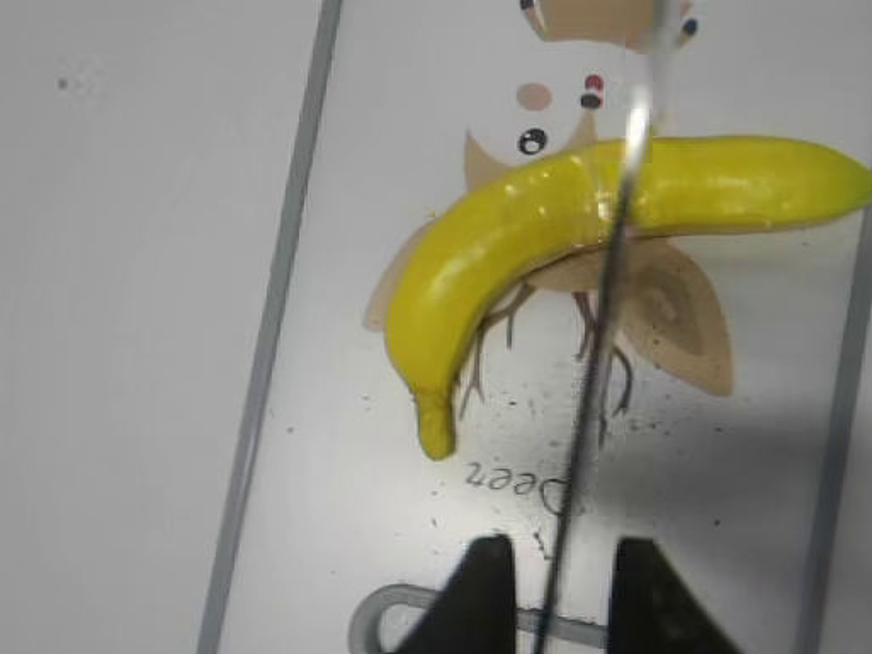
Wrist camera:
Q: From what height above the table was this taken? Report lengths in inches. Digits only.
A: 12.4
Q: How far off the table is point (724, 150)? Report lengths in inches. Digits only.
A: 1.4
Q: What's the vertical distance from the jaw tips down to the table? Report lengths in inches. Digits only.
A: 7.6
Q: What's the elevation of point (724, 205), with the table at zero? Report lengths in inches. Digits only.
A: 1.3
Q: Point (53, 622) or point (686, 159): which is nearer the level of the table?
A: point (53, 622)
